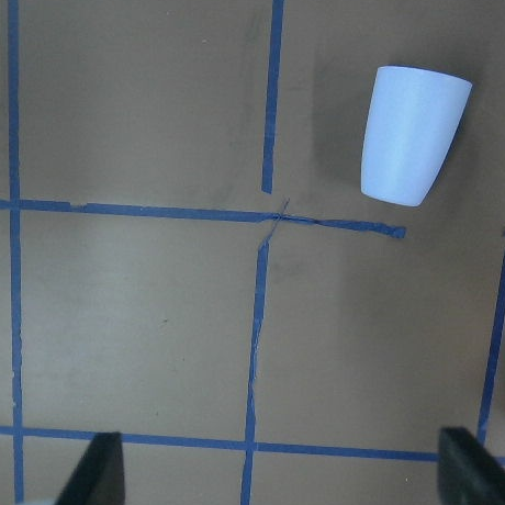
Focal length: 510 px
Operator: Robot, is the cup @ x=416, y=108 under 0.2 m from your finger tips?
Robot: Nope
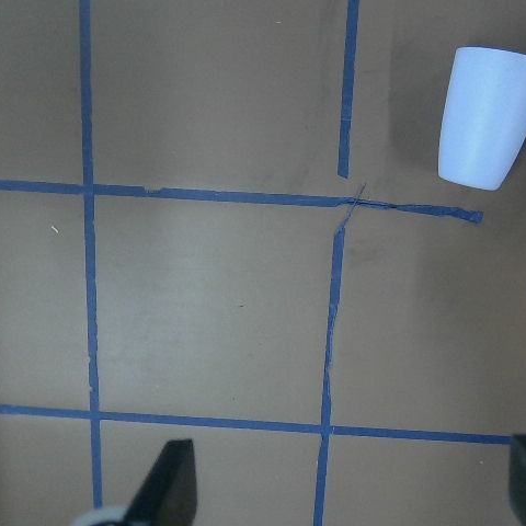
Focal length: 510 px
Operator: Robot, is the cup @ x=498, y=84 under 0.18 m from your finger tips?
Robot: Nope
